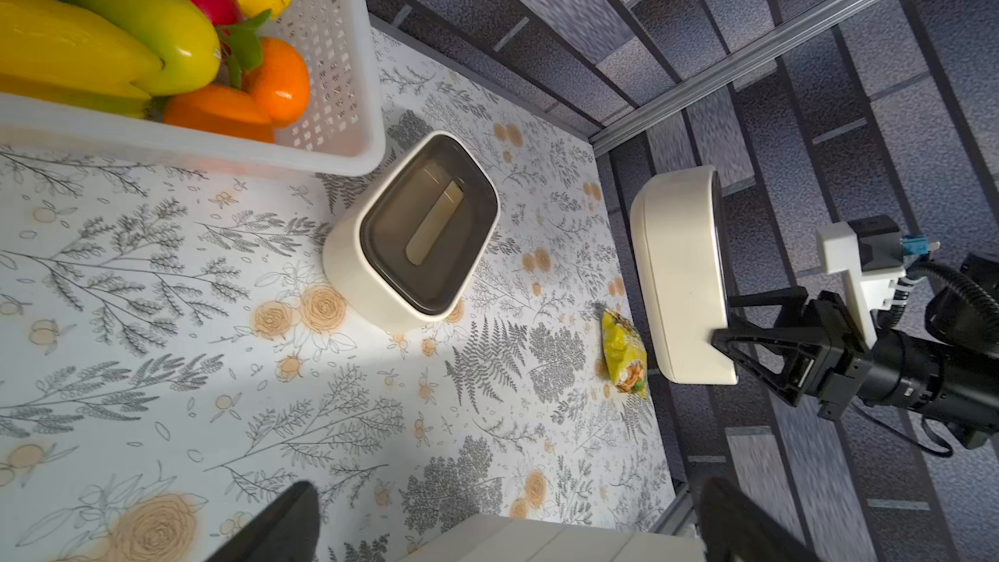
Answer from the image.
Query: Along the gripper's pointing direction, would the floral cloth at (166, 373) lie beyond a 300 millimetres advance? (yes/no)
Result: No.
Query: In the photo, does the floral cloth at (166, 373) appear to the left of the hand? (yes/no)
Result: Yes.
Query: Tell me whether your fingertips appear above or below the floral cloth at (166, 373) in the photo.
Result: Below.
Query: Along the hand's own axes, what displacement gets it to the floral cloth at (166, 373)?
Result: Left: 222 millimetres, down: 84 millimetres, forward: 141 millimetres.
